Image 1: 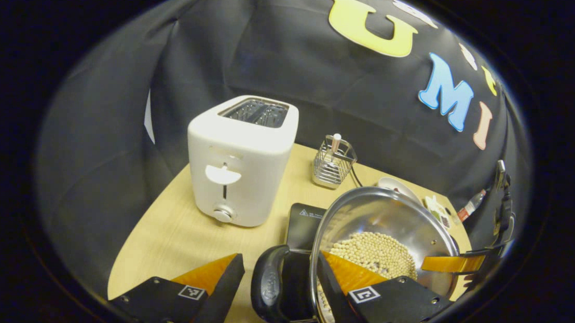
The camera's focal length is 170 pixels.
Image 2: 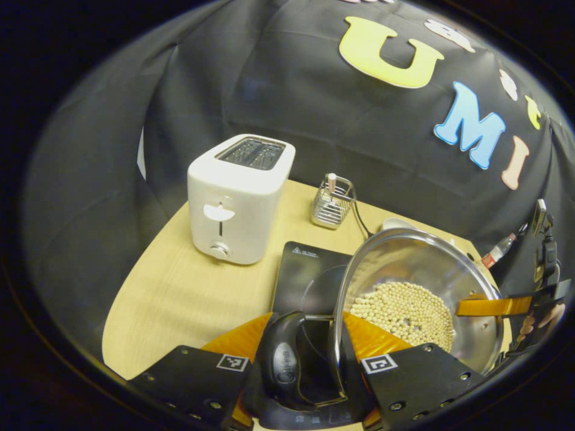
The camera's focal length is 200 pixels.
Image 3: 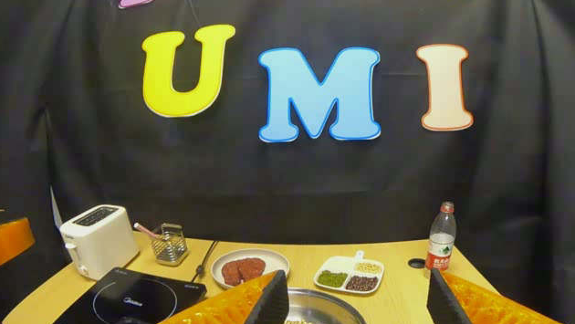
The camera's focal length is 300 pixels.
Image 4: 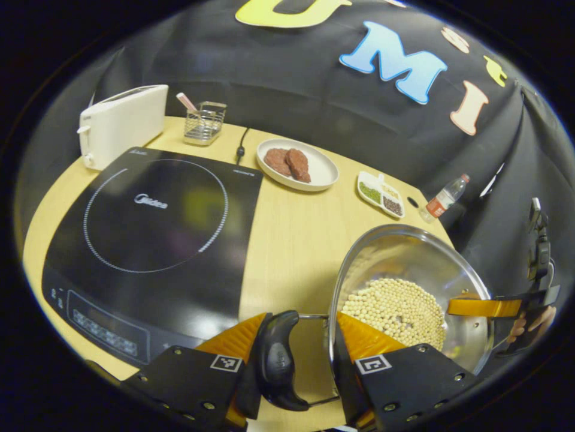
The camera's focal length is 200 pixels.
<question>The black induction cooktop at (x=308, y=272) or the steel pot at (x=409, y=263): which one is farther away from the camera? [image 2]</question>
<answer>the black induction cooktop</answer>
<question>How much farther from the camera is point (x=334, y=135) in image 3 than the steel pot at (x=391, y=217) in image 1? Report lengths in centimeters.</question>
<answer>58.3 cm</answer>
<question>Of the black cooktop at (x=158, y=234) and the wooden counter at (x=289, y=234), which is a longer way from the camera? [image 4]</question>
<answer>the wooden counter</answer>
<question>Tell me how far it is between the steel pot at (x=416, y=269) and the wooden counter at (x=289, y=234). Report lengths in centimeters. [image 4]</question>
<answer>approximately 20.9 cm</answer>
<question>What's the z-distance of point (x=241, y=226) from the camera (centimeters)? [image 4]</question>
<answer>approximately 23.2 cm</answer>
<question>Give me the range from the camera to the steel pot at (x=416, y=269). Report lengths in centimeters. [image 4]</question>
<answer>approximately 22.0 cm</answer>
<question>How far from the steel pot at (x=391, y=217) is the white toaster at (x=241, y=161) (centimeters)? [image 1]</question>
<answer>approximately 25.6 cm</answer>
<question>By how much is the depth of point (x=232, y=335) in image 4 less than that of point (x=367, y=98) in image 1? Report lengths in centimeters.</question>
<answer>38.1 cm</answer>
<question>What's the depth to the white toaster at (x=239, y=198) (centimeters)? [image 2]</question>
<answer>approximately 21.9 cm</answer>
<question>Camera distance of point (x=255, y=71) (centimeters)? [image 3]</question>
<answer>approximately 79.8 cm</answer>
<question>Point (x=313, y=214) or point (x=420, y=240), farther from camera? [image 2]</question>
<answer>point (x=313, y=214)</answer>
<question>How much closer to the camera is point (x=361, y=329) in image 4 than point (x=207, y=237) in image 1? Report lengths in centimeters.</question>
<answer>11.0 cm</answer>
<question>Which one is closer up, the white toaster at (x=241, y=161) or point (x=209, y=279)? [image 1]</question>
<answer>point (x=209, y=279)</answer>
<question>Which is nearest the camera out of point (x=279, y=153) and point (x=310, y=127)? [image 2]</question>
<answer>point (x=279, y=153)</answer>
